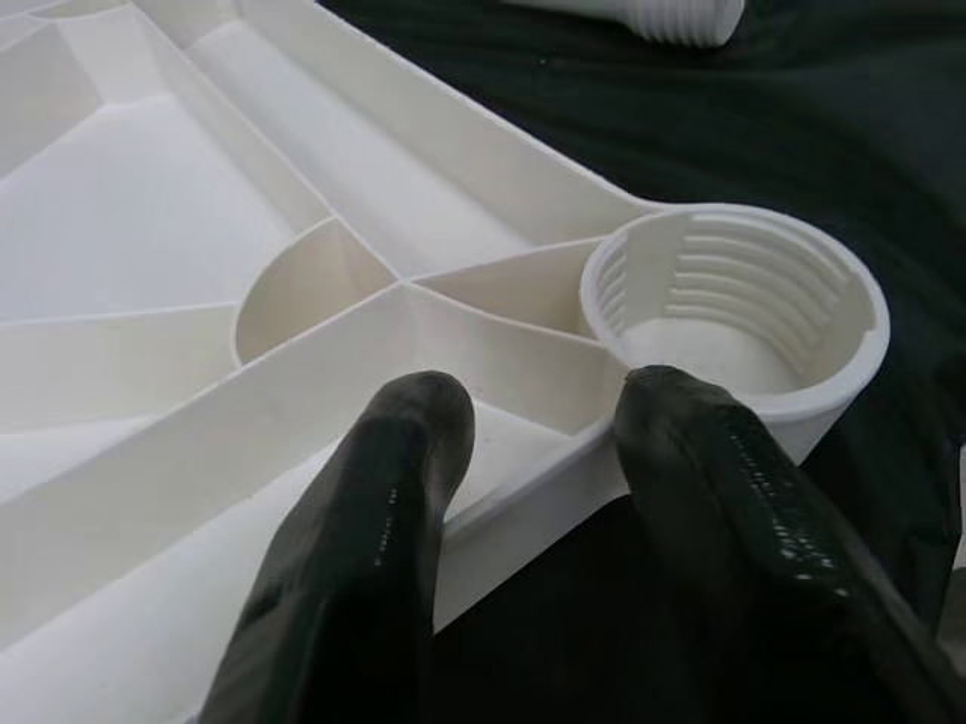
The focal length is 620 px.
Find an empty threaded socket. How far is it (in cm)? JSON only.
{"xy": [738, 317], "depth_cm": 13.3}
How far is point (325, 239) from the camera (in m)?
0.144
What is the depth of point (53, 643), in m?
0.118
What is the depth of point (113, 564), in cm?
12.0
